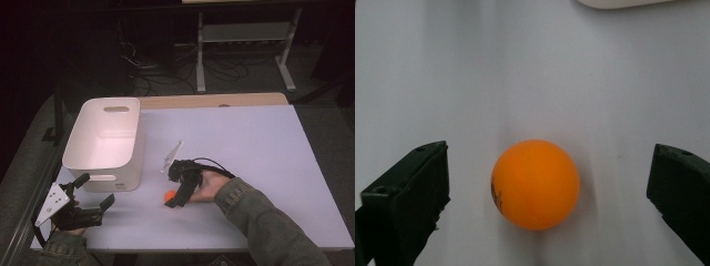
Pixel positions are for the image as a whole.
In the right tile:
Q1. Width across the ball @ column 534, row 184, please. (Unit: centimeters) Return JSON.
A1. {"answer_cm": 3.8}

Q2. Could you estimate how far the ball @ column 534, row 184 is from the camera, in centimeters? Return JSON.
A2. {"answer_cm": 10.0}

